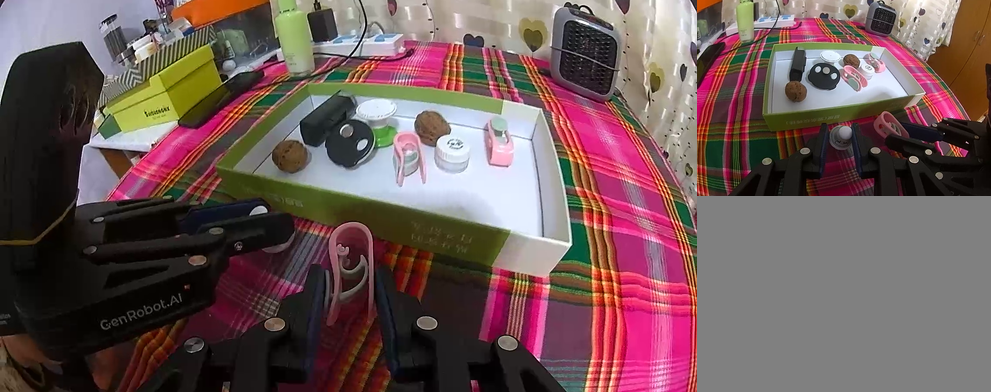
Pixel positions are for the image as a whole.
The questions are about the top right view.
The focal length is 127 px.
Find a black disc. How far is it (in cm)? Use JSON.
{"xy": [824, 77], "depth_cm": 18.2}
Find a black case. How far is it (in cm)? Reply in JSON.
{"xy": [798, 66], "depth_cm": 17.2}
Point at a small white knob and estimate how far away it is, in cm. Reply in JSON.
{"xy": [845, 133], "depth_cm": 11.0}
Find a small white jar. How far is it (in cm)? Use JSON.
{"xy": [867, 71], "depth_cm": 21.3}
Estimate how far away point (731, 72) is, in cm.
17.0
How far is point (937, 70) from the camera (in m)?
0.836
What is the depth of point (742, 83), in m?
0.163
